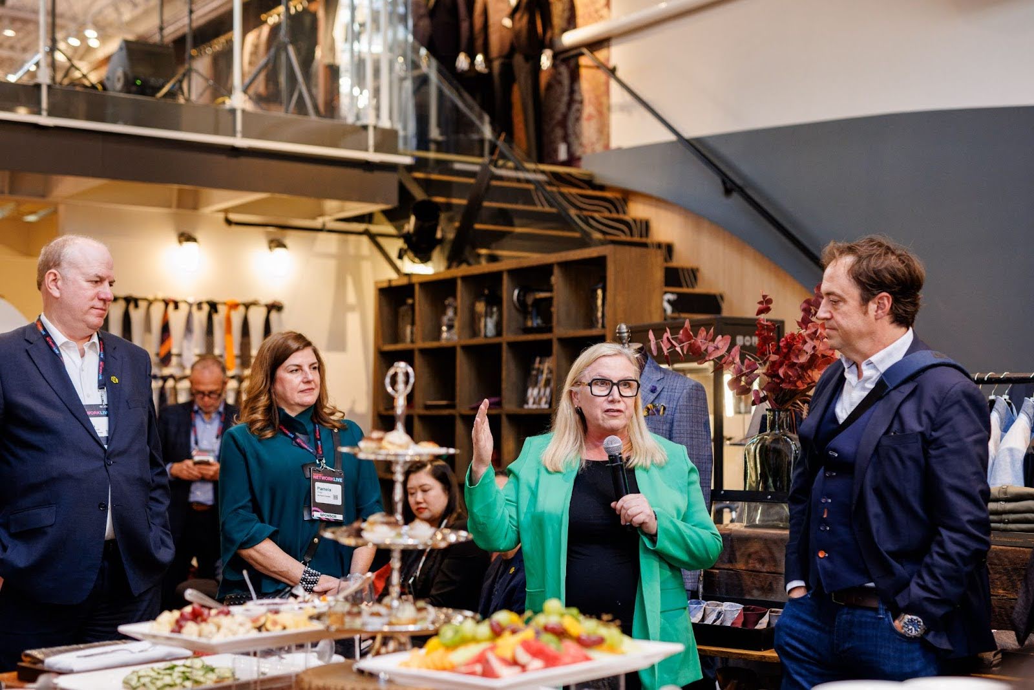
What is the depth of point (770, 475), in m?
3.959
